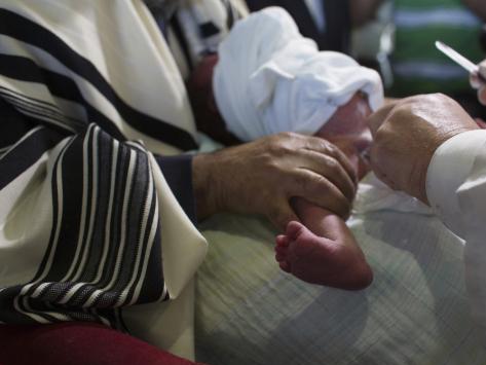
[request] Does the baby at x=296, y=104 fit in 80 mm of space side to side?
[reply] No.
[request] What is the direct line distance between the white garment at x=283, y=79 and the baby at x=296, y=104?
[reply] 23 mm.
